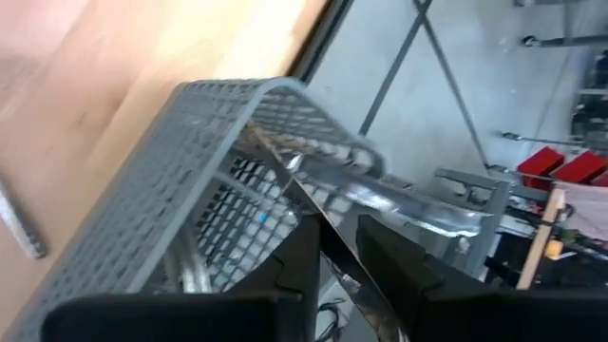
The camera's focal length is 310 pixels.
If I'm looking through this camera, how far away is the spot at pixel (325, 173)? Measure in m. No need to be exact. 0.19
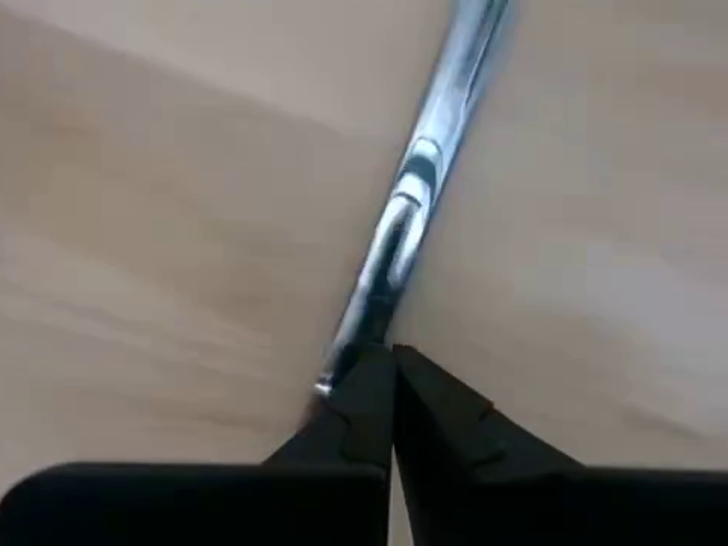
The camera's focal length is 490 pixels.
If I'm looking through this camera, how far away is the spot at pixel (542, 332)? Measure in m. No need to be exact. 0.11
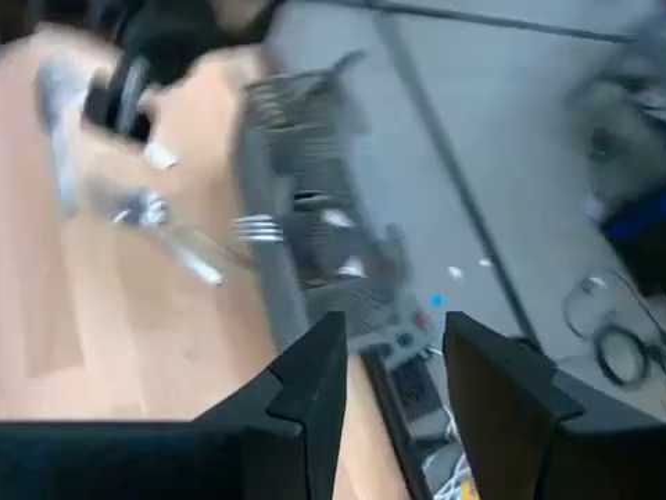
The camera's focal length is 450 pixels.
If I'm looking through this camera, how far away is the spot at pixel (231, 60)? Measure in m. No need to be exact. 0.70
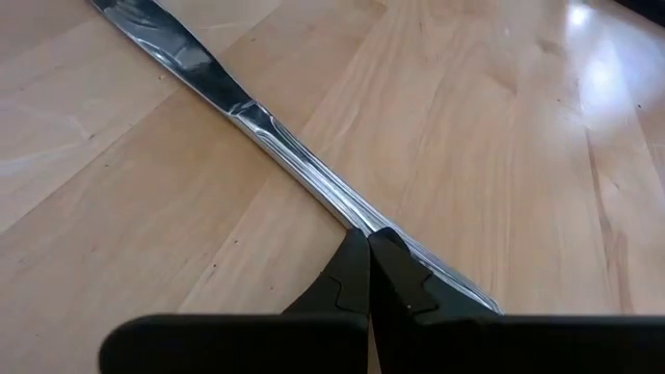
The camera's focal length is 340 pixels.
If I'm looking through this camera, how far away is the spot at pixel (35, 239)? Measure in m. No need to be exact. 0.09
